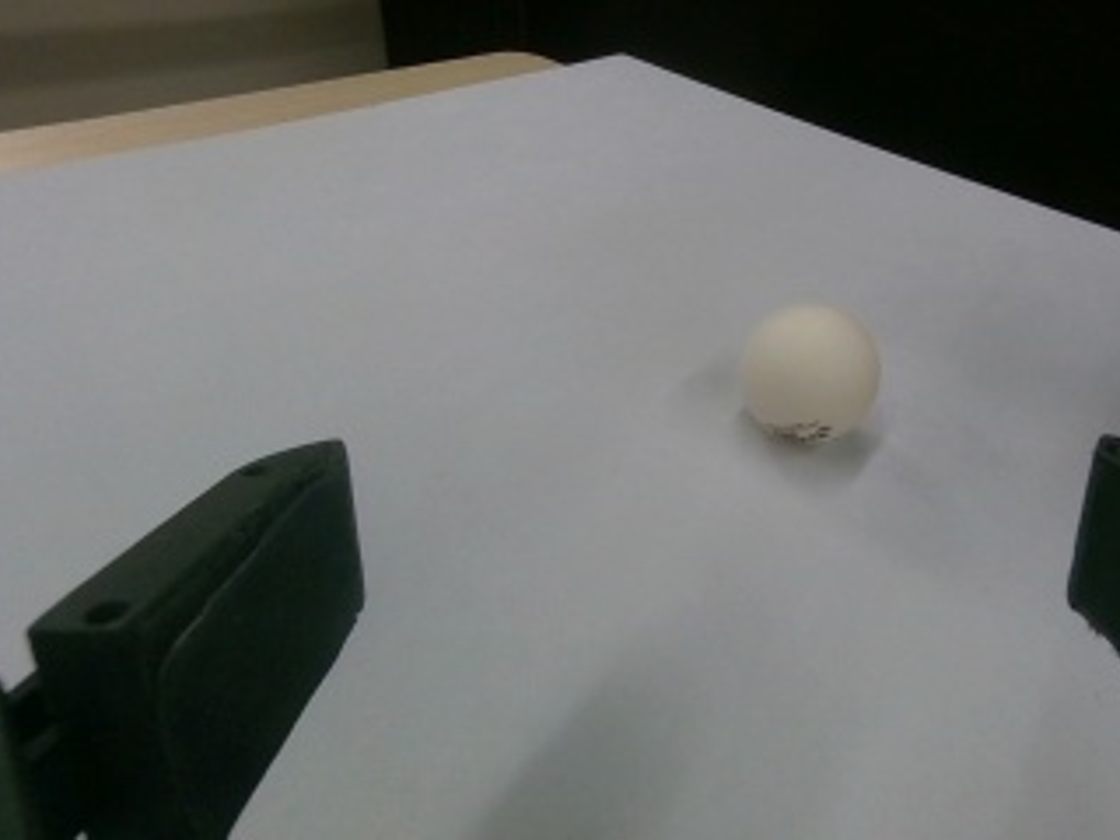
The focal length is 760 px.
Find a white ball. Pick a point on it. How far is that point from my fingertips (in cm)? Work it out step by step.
Where the fingertips would meet: at (702, 471), depth ~ 11.4 cm
White ball: at (810, 369), depth ~ 20.5 cm
Ahead = object depth - fingertip depth = 20.5 - 11.4 = 9.1 cm
Right of the fingertips ~ 3.7 cm
Down from the fingertips ~ -2.1 cm
Distance = sqrt(ahead**2 + right**2 + down**2) = sqrt(9.1**2 + 3.7**2 + (-2.1)**2) = 10.0 cm
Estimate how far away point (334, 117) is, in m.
0.378
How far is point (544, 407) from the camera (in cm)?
22.8
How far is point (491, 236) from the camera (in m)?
0.306
